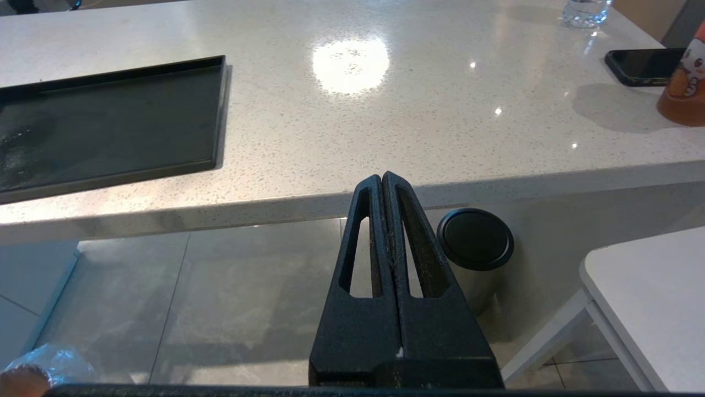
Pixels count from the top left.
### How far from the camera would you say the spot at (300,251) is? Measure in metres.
Roughly 1.300m.

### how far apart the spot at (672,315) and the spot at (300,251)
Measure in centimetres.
I get 107.1cm.

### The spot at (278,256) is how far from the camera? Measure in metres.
The depth is 1.292m.

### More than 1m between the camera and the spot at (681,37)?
yep

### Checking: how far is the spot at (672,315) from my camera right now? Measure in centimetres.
It's about 38.3cm away.

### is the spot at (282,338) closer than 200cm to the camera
yep

